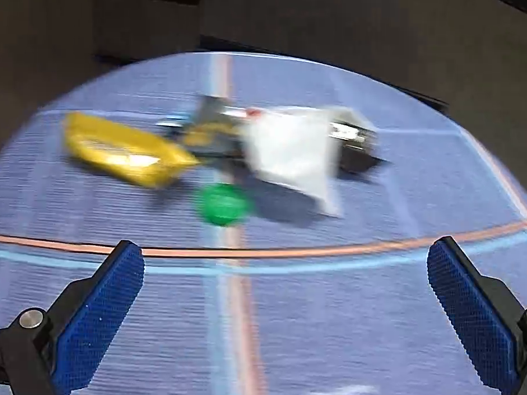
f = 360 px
If a caption for this image read 'the yellow wrapper @ (123, 155) is on the right, the white tissue @ (292, 152) is on the left', would the caption contain an error?
yes

If someone said the yellow wrapper @ (123, 155) is to the right of the dark wrapper @ (356, 144) in this photo, would they be wrong?
yes

